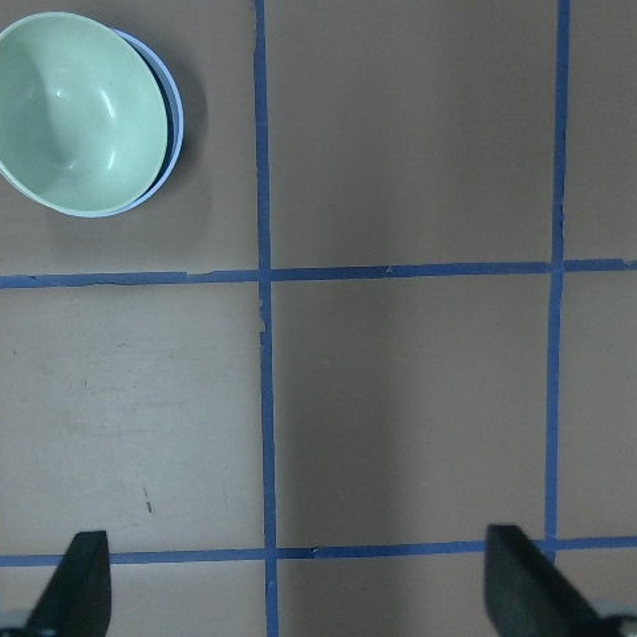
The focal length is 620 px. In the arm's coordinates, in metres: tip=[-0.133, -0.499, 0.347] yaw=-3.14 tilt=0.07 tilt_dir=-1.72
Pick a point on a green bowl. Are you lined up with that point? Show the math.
Green bowl: at (72, 118)
Where the gripper would land: (259, 370)
Error right in the picture ≈ -0.143 m
Error up in the picture ≈ 0.204 m
Picture right, in the arm's axes = (cos(yaw), sin(yaw)) = (cos(-3.14), sin(-3.14)) = (-1.000, -0.002)
Picture up, in the arm's axes = (-sin(yaw), cos(yaw)) = (0.002, -1.000)
Move = error right × picture right + error up × picture up = -0.143 × (-1.000, -0.002) + 0.204 × (0.002, -1.000) = (0.143, -0.204) m
Target = tip + move = (-0.133, -0.499) + (0.143, -0.204) = (0.010, -0.703) m
Distance to move = √(0.143² + (-0.204)²) = 0.249 m
Lined up (within 0.02 m)? 0.249 ≥ 0.02, so no
